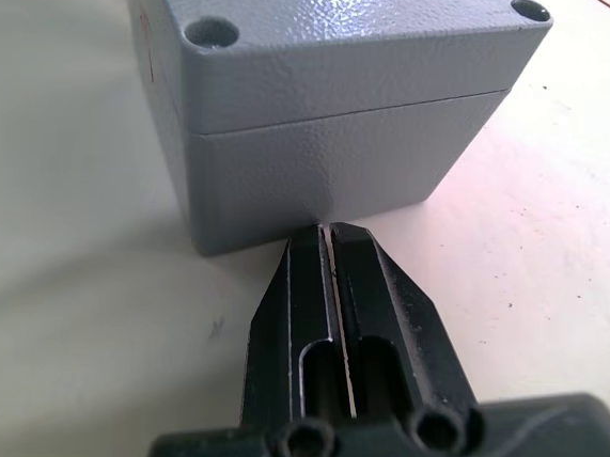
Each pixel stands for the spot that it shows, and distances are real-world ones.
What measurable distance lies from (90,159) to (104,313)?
0.150ft

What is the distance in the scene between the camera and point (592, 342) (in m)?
0.111

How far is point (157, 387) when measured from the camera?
8.7 centimetres

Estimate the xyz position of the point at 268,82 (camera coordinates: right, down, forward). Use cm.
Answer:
(-0.5, -2.2, 6.1)

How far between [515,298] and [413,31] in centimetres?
8.0

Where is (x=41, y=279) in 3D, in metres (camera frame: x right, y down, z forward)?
(-0.062, 0.012, 0.094)

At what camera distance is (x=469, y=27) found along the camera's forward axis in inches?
2.66

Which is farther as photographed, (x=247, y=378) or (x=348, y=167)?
(x=348, y=167)

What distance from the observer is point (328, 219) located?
10.3 centimetres

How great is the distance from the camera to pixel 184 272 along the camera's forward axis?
0.101 metres

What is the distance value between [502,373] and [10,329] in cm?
11.3

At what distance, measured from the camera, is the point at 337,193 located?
94 millimetres

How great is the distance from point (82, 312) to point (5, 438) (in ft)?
0.089

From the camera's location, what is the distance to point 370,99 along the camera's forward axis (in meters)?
0.072

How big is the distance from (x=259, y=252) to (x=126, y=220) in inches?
1.39

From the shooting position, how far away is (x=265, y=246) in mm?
104

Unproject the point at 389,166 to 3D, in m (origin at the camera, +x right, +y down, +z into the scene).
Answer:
(0.019, -0.014, 0.093)

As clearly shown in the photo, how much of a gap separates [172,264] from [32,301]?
32 millimetres

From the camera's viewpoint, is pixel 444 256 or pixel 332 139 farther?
pixel 444 256

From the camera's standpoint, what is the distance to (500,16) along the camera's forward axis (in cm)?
7.1

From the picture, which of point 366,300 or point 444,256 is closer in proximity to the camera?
point 366,300
